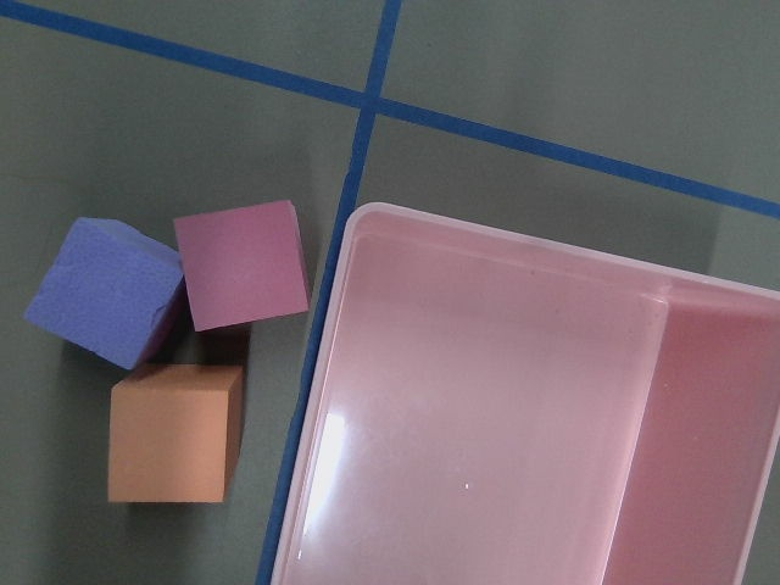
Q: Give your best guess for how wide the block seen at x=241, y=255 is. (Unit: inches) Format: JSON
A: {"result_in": 2.4}
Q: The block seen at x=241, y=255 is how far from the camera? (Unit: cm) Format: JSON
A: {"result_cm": 29.5}
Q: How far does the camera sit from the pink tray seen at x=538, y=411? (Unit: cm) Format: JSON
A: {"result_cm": 38.2}
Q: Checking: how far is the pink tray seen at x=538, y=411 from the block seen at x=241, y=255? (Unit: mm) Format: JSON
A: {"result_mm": 222}
